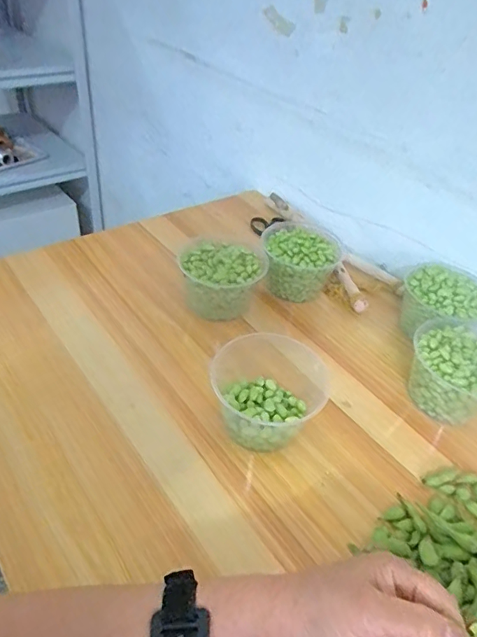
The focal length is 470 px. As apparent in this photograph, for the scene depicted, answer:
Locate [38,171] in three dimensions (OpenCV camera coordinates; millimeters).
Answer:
(-572, -422, 1339)

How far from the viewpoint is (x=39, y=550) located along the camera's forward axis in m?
0.386

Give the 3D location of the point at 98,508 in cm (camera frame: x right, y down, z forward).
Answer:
(-12.7, 17.2, 42.2)

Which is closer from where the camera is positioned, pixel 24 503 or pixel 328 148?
pixel 24 503

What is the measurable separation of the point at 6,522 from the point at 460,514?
401mm

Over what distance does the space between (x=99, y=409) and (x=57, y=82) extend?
1.076 meters

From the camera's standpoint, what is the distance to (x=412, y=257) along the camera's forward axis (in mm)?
693

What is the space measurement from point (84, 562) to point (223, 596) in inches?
5.69

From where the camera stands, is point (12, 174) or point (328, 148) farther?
point (12, 174)

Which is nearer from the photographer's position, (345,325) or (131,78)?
(345,325)

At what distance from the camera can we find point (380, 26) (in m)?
0.598

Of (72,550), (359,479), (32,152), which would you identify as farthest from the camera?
(32,152)

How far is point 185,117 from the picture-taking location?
3.466 feet

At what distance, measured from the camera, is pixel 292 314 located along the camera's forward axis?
640 millimetres

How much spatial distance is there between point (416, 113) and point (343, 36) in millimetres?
158

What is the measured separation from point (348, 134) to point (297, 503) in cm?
53.7

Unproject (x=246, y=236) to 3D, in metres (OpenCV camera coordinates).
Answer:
(0.014, -0.138, 0.791)

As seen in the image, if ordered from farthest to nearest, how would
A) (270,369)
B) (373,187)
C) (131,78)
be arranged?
(131,78)
(373,187)
(270,369)

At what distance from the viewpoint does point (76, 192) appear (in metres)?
1.463

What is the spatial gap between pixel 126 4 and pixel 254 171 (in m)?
0.548

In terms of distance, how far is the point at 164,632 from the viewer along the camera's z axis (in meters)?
0.286

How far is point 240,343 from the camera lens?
19.35 inches

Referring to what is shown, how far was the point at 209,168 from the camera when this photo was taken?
1.029m
